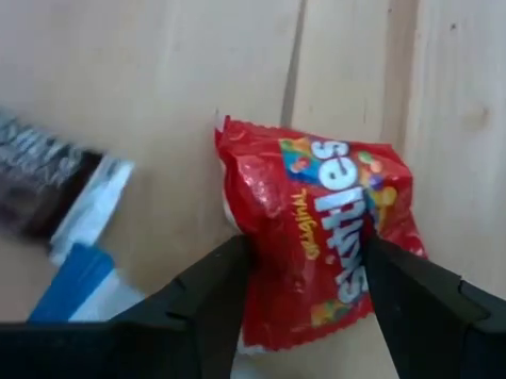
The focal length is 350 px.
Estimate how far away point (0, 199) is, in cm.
8.0
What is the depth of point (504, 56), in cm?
12.7
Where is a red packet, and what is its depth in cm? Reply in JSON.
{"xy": [319, 191], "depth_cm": 9.1}
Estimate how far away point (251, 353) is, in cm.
10.0
